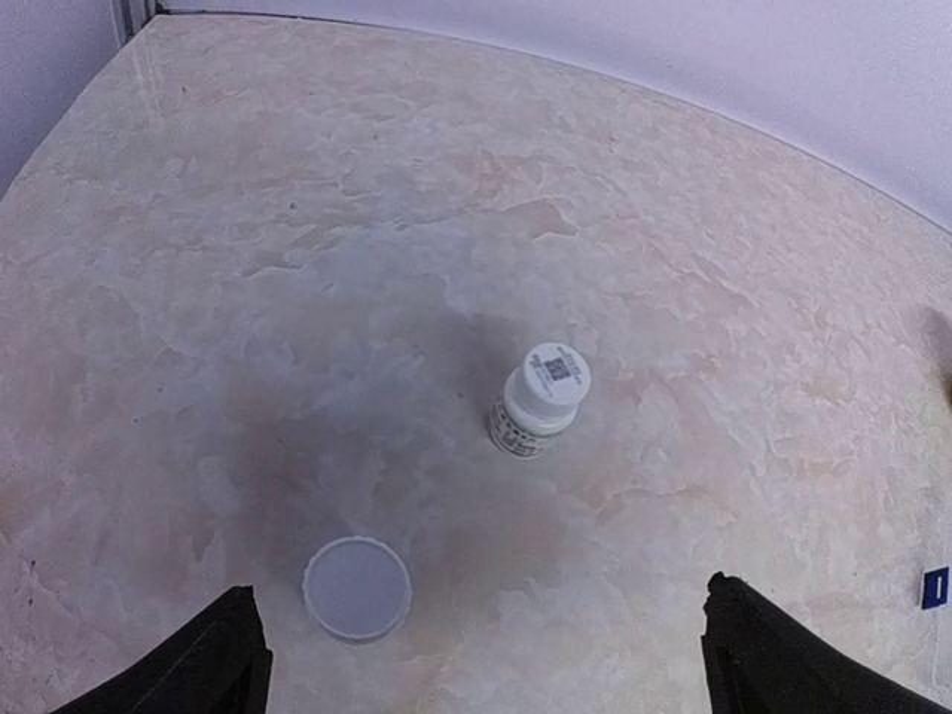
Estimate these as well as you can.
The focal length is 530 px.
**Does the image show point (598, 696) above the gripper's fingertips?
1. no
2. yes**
1

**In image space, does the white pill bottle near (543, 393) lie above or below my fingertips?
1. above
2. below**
1

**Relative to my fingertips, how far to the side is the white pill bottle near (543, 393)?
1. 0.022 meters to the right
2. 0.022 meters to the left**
1

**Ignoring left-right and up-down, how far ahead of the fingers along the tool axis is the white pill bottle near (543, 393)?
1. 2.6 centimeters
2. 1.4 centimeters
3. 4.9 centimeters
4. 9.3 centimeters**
4

